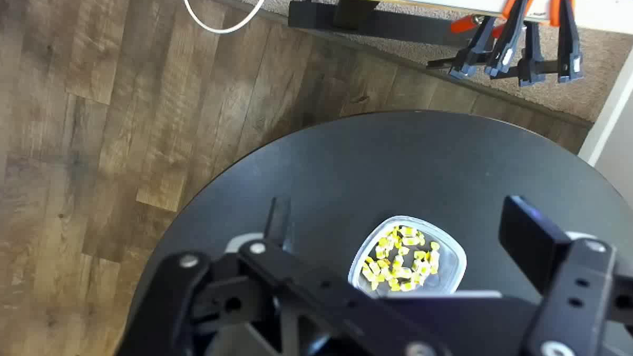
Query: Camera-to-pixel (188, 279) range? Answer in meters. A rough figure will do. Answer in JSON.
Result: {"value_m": 0.10}
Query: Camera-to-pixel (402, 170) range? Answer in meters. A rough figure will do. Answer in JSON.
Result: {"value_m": 0.65}
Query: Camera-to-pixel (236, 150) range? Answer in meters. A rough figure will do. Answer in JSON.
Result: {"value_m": 1.48}
